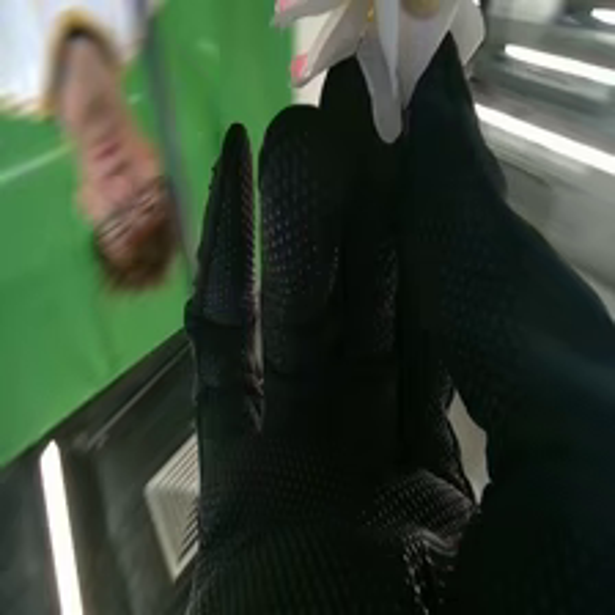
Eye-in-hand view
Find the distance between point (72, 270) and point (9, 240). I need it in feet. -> about 0.7 feet
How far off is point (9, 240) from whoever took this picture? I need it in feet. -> about 3.9 feet
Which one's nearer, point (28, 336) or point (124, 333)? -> point (28, 336)
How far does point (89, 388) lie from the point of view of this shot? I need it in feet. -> about 4.9 feet
